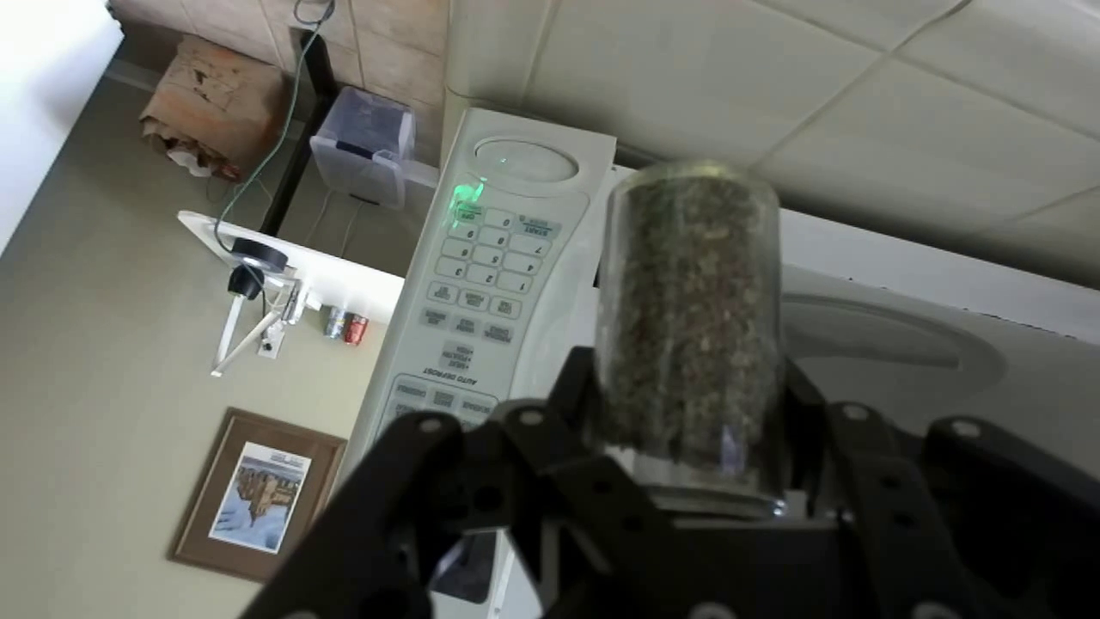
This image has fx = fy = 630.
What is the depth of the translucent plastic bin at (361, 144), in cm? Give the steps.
Physical span ≈ 32.5 cm
Opposite edges: (318, 131), (405, 158)
Apparent span = √((405 - 318)² + (158 - 131)²) = 91 px
Distance = focal length · physical span / apparent span = 630 · 32.5 / 91 = 225.0 cm
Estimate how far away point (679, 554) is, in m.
0.078
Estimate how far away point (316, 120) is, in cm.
252.1
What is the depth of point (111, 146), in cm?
267.7
